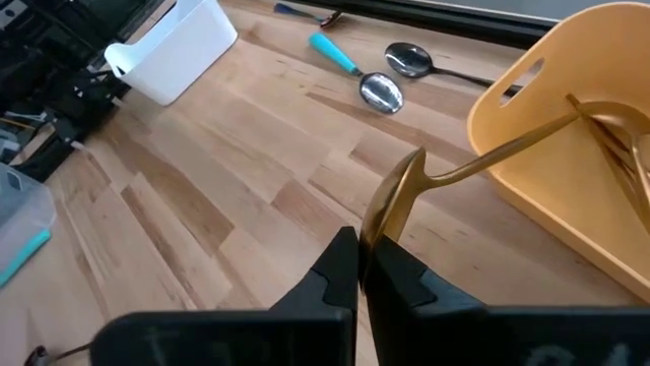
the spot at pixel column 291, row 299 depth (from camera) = 6.2 cm.
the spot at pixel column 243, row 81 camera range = 49.3 cm.
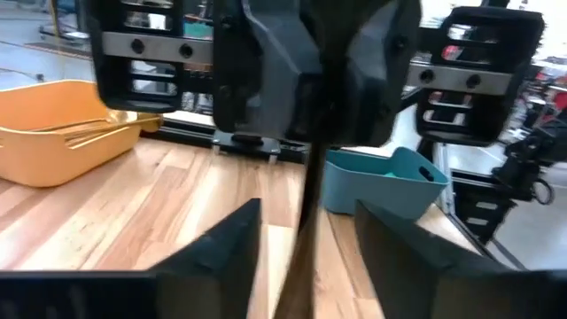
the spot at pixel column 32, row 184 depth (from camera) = 33.9 cm.
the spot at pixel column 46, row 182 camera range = 34.2 cm.
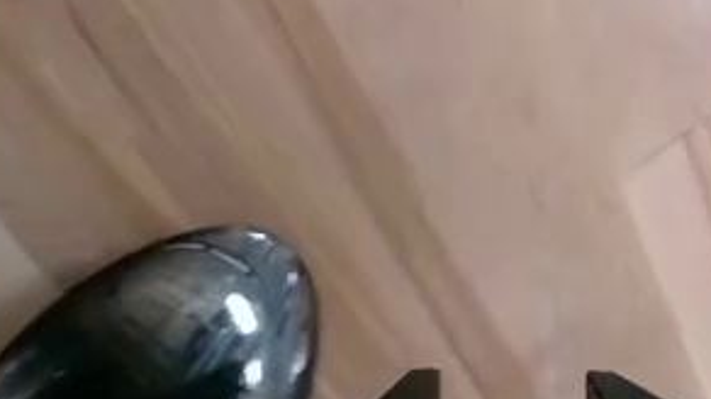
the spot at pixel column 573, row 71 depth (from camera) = 13.7 cm.
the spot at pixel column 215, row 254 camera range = 11.5 cm.
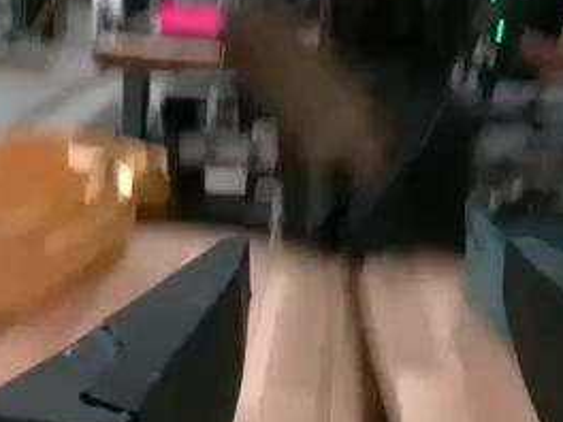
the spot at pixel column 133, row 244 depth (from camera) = 63.6 cm.
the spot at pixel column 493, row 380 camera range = 47.8 cm.
